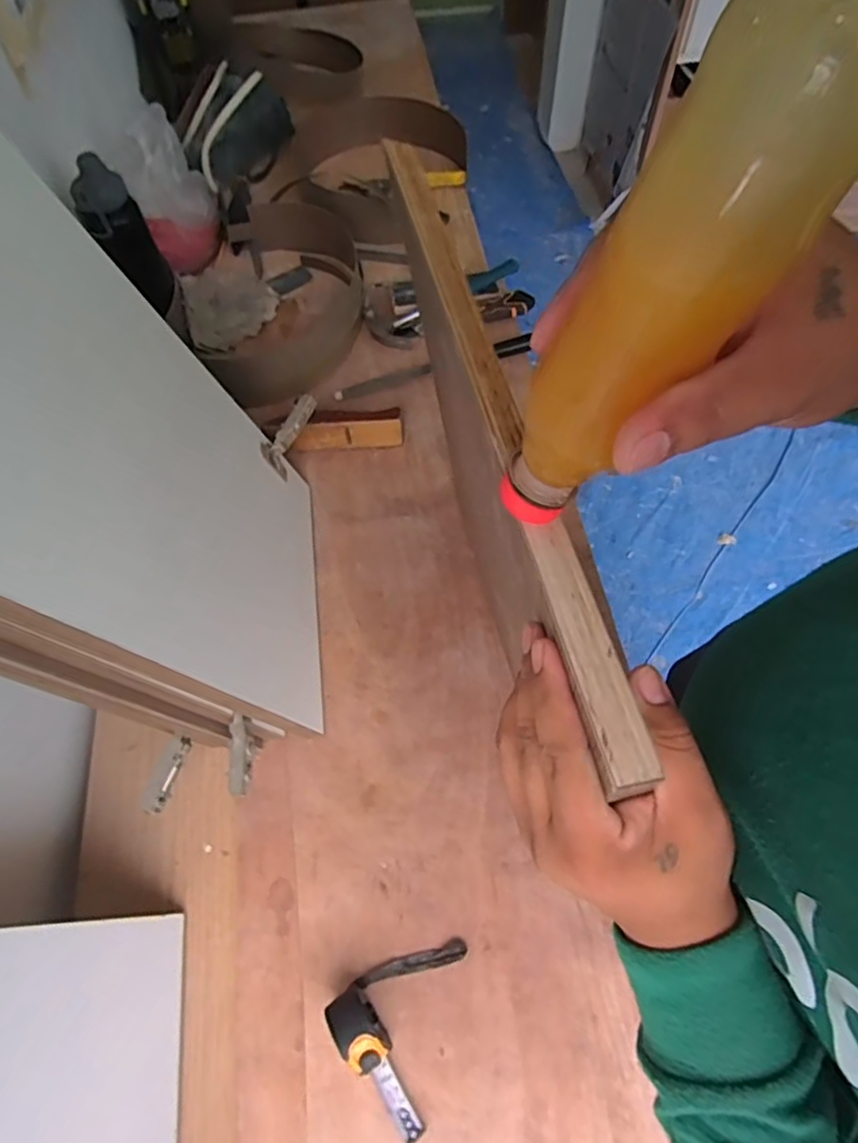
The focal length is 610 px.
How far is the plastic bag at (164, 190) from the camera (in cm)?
101.1
